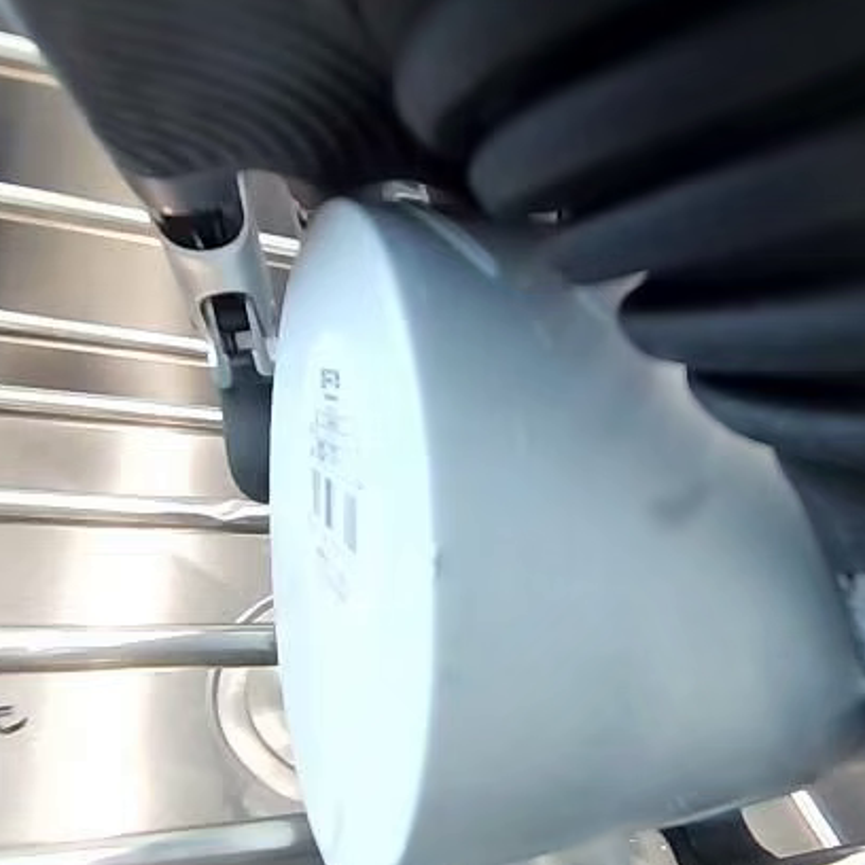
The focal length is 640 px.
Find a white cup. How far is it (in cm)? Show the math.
Pixel: (562, 628)
Edge pixels: (459, 231), (606, 830)
Size in the image = sqrt((606 - 459)**2 + (830 - 231)**2) = 617 px
Actual size ~ 7.2 cm
Distance = focal length * actual size / size in the image = 640 * 7.2 / 617 = 7.5 cm
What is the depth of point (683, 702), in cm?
7.4
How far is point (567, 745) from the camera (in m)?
0.070
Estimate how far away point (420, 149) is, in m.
0.072
